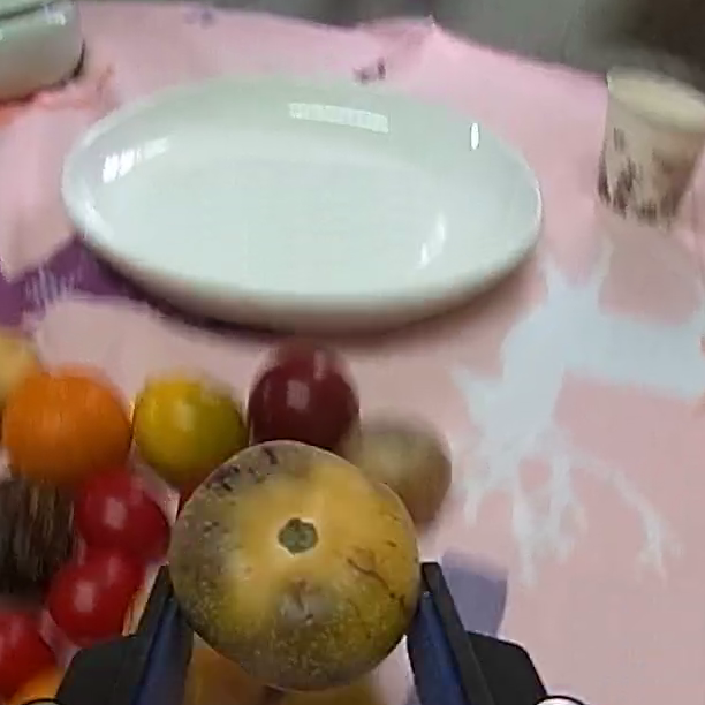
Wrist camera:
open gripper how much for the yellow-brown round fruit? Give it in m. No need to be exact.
~0.04 meters
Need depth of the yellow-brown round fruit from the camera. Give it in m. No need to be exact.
~0.10 meters
